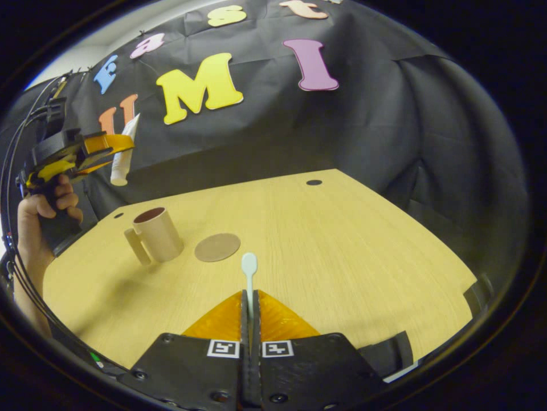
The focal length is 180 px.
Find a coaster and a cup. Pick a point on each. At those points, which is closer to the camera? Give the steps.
Coaster: pixel (217, 247), depth: about 30.7 cm
Cup: pixel (158, 233), depth: about 27.0 cm
Comparison: 27.0 < 30.7
Closer: cup
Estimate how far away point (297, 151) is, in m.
0.592
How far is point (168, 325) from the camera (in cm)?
15.8
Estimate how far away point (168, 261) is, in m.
0.288
